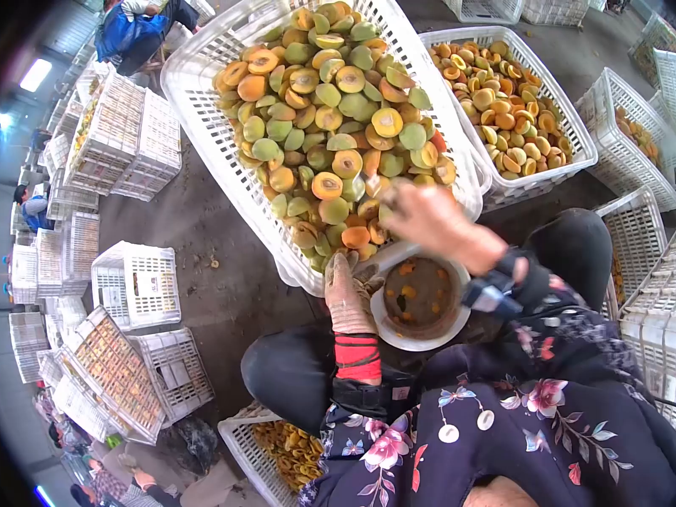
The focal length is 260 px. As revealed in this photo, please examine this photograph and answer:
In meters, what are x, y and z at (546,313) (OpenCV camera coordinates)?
(0.235, 0.067, 0.218)

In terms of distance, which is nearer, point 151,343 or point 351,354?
point 351,354

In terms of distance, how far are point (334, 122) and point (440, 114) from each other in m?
0.175

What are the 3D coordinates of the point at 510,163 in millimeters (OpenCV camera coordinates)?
(388, -214, 473)

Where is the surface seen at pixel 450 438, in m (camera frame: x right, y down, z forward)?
(0.104, 0.179, 0.186)

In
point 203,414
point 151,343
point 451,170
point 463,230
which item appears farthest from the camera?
point 203,414

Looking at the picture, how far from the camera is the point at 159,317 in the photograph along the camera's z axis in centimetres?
87.0

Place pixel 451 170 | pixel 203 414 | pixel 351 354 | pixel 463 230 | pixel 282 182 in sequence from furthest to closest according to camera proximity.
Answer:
pixel 203 414, pixel 282 182, pixel 451 170, pixel 351 354, pixel 463 230

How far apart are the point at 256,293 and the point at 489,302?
0.809 metres

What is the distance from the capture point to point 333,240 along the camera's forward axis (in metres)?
0.482

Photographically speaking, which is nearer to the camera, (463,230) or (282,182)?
(463,230)

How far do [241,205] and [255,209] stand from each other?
0.120 ft

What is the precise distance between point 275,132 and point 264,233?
16.8 centimetres

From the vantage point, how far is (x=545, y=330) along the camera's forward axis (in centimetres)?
21.8

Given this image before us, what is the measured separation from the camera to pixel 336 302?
1.204ft

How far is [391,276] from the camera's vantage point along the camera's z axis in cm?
77.0

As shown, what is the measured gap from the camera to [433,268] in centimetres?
71.6

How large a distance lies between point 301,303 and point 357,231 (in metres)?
0.485

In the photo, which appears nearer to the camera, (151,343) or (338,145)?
(338,145)

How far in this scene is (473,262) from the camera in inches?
11.11

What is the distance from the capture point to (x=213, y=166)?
1.149ft

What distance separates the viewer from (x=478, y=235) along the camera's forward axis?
280 mm

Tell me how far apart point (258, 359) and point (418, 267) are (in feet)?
1.753
